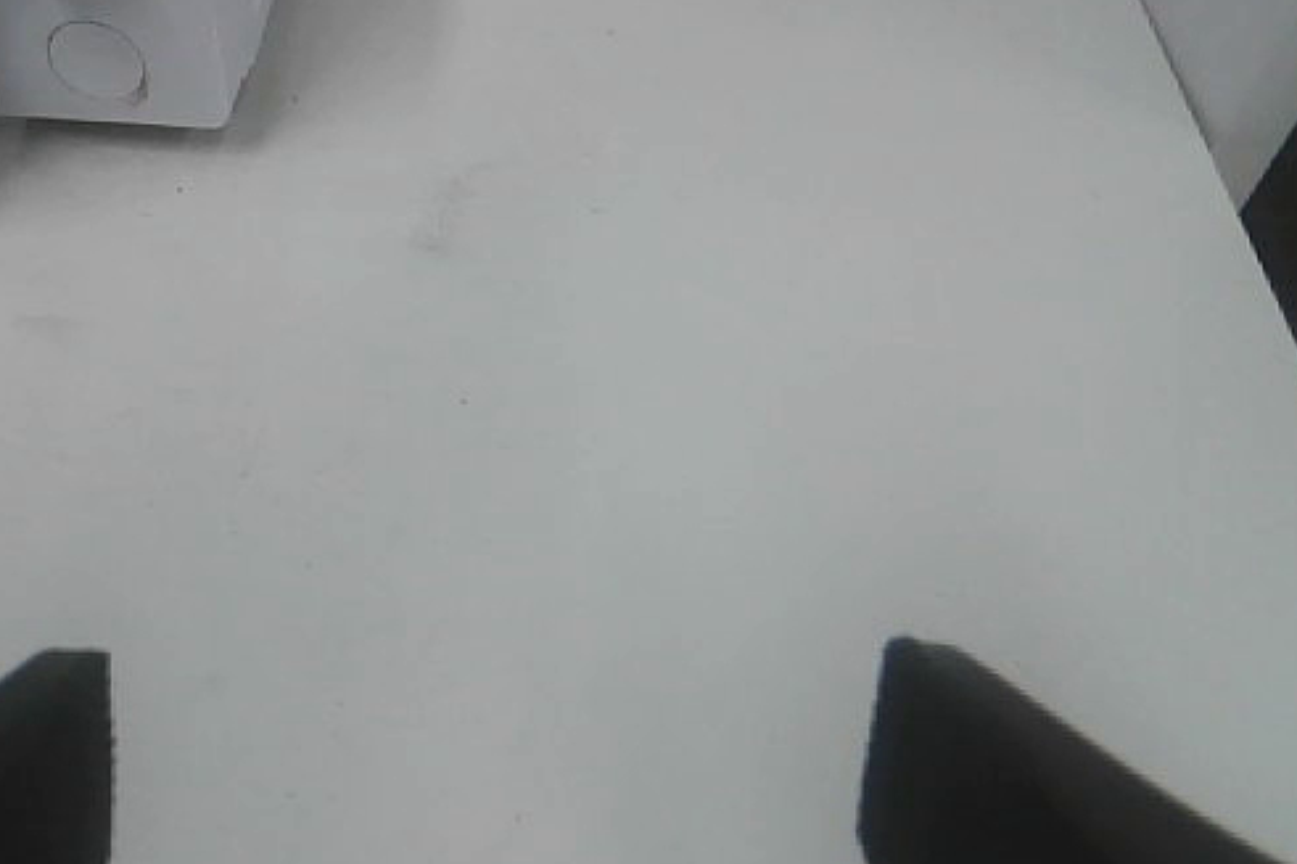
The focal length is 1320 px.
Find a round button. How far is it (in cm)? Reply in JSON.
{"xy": [96, 59], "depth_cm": 49.3}
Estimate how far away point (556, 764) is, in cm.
37.2
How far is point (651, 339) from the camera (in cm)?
47.5
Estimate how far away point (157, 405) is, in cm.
44.9
